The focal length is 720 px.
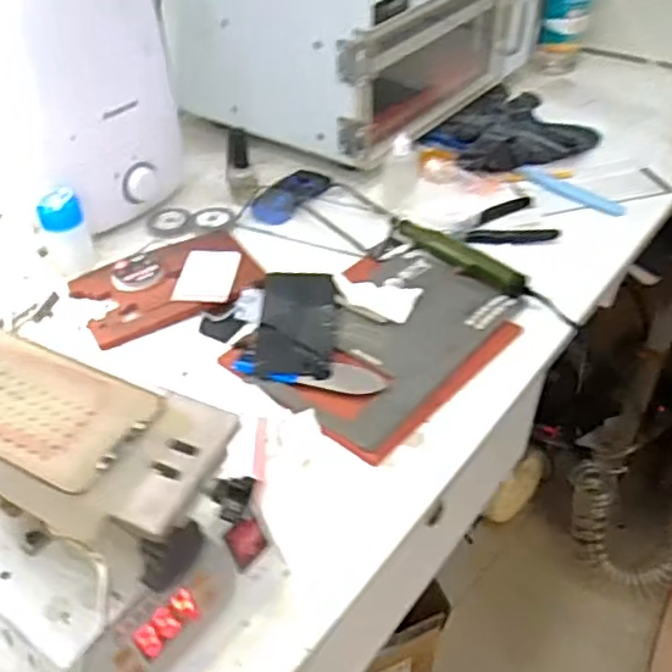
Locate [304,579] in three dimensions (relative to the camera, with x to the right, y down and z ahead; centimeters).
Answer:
(-2.0, 15.3, 44.3)

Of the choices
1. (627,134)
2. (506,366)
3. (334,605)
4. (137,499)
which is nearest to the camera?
(137,499)

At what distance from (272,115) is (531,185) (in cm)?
29.7

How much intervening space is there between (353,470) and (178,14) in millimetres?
595

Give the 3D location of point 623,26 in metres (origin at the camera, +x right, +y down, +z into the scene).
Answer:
(0.379, -0.408, 1.005)

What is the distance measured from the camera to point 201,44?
2.743 feet

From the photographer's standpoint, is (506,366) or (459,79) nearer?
(506,366)

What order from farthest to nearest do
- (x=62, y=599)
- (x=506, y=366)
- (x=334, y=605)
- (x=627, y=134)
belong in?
(x=627, y=134), (x=506, y=366), (x=334, y=605), (x=62, y=599)

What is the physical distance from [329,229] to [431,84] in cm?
25.5

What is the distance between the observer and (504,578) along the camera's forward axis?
1292 mm

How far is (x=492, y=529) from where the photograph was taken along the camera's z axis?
52.39 inches

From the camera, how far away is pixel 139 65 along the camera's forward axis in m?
0.68

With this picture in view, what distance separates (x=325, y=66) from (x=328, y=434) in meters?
0.40

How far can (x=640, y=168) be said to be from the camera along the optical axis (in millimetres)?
811

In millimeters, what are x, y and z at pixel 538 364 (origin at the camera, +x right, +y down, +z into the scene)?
(160, 23, 583)

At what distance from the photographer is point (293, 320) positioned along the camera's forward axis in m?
0.62

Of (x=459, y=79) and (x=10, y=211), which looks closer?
(x=10, y=211)

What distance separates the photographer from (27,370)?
1.226ft

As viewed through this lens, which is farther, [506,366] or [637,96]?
[637,96]

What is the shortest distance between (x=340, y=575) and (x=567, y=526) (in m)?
0.94

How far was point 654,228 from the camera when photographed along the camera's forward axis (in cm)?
73.7

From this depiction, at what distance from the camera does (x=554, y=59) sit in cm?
103.6

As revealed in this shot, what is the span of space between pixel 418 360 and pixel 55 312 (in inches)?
12.85
